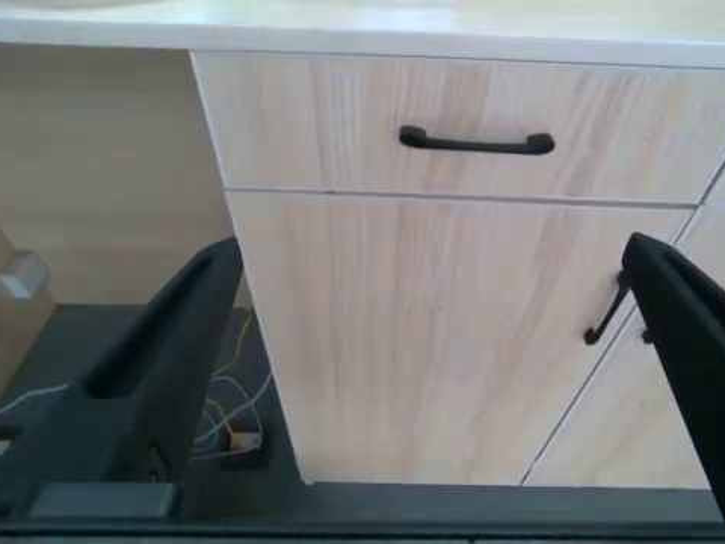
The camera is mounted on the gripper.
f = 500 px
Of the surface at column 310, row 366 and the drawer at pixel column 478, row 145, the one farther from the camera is the surface at column 310, row 366.
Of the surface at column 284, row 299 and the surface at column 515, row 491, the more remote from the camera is the surface at column 515, row 491.
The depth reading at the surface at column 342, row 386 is 699 mm.
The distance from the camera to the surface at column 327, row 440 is 883 mm.
